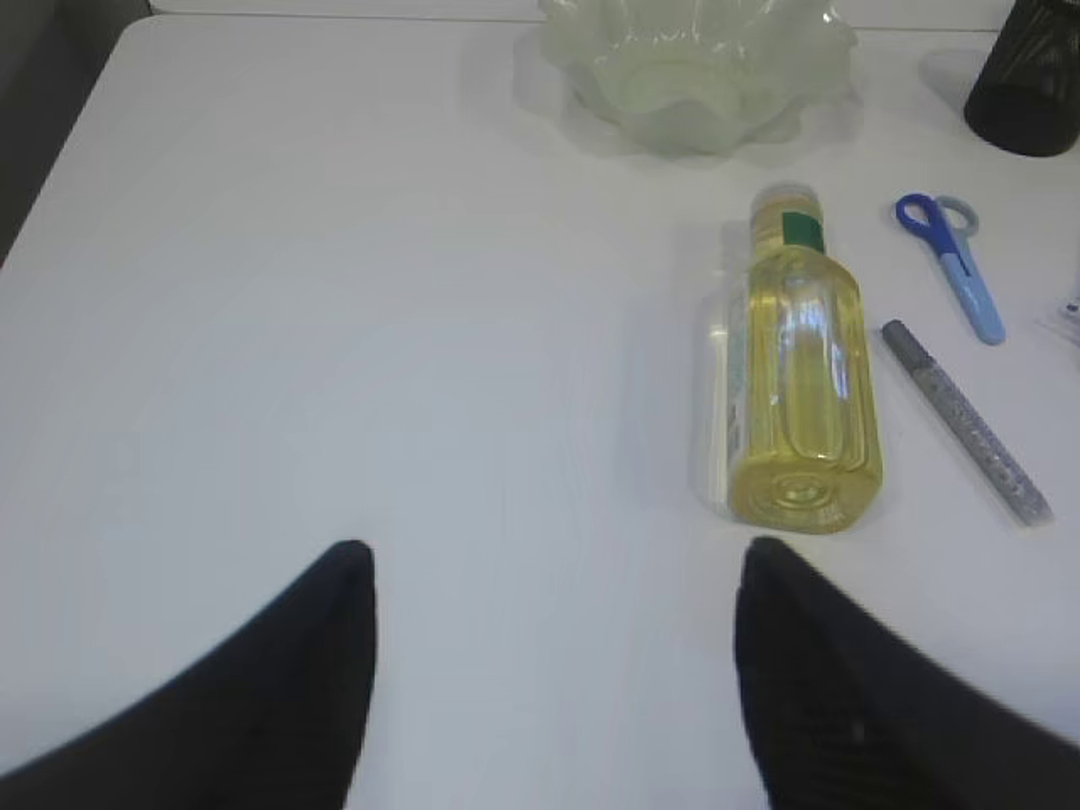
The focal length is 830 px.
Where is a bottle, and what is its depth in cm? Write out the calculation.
Position in the image: (793, 380)
Endpoints: (729, 360), (868, 360)
Span in pixels = 868 − 729 = 139 px
True span ≈ 6.3 cm
Depth = focal length × true span ÷ span in pixels = 830 × 6.3 ÷ 139 = 37.6 cm
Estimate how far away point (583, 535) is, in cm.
38.4
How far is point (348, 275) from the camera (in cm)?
48.5
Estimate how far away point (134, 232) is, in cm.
49.9
